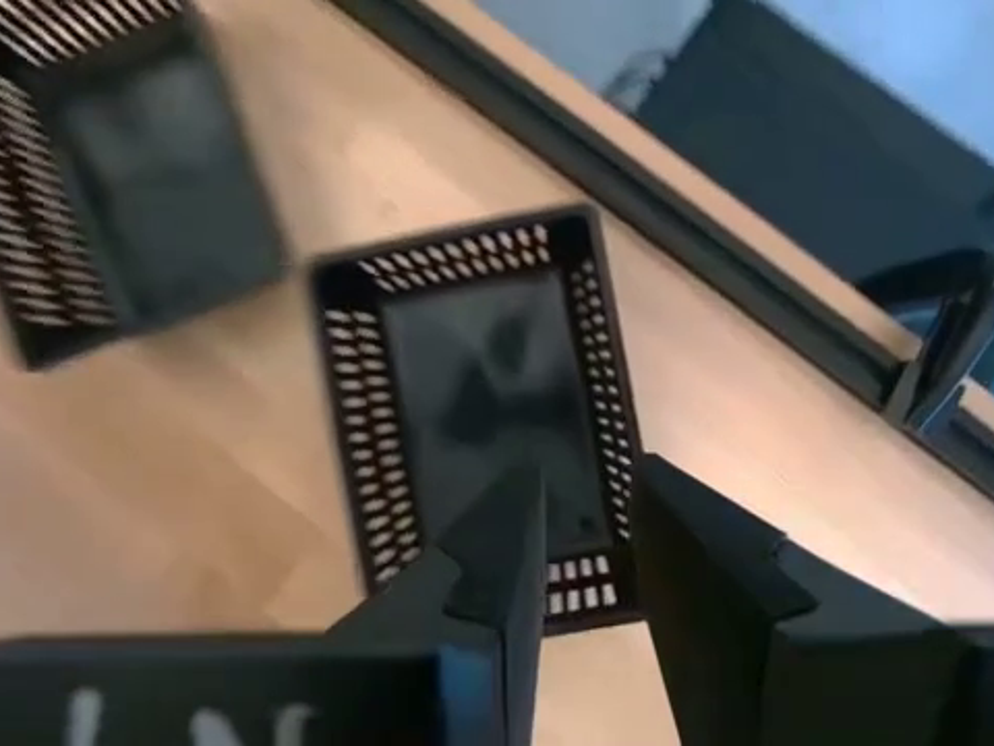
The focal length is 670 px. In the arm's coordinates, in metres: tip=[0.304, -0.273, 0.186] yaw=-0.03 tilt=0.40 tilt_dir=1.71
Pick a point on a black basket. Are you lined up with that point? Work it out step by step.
Black basket: at (90, 131)
Spot straight below the gripper: (578, 425)
Gap right in the picture: about -0.229 m
Gap up in the picture: about 0.136 m
Picture right, in the arm's axes = (cos(yaw), sin(yaw)) = (cos(-0.03), sin(-0.03)) = (1.000, -0.030)
Picture up, in the arm's axes = (-sin(yaw), cos(yaw)) = (0.030, 1.000)
Move = gap right * picture right + gap up * picture up = -0.229 * (1.000, -0.030) + 0.136 * (0.030, 1.000) = (-0.225, 0.143) m
Goal = tip + move = (0.304, -0.273) + (-0.225, 0.143) = (0.079, -0.130) m
Distance to move = sqrt((-0.225)^2 + 0.143^2) = 0.267 m
Lined up (within 0.02 m)? 0.267 >= 0.02, so no
